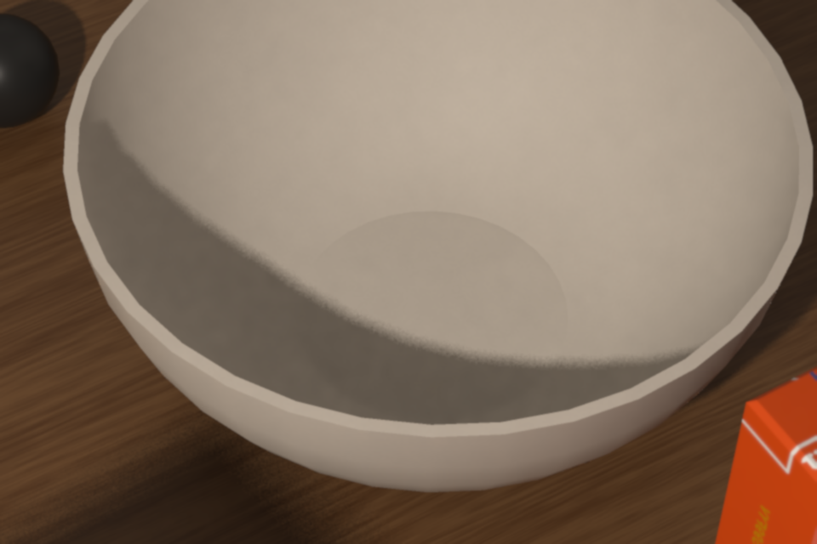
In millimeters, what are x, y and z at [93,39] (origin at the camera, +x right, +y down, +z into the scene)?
(-85, -62, 601)

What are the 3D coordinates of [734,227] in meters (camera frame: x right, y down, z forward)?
(0.075, -0.010, 0.516)

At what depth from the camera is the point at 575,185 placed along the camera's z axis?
554 mm

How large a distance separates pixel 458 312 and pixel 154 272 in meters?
0.074

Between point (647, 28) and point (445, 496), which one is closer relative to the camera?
point (445, 496)

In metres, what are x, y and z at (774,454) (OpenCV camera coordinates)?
(0.043, 0.021, 0.261)

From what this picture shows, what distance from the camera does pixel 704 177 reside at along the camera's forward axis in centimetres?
53.1

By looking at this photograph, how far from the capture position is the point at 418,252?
0.549 m

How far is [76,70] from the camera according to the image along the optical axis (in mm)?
594

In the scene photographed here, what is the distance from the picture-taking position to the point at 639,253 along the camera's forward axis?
539mm

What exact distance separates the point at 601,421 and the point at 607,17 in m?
0.136

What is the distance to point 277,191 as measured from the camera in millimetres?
552

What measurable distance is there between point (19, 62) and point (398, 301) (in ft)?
0.373

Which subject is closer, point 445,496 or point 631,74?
point 445,496

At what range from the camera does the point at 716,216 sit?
524mm

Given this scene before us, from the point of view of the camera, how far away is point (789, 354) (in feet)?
1.757

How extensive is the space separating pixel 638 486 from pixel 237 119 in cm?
13.3

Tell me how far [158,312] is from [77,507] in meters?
0.047

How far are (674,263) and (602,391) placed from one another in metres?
0.038
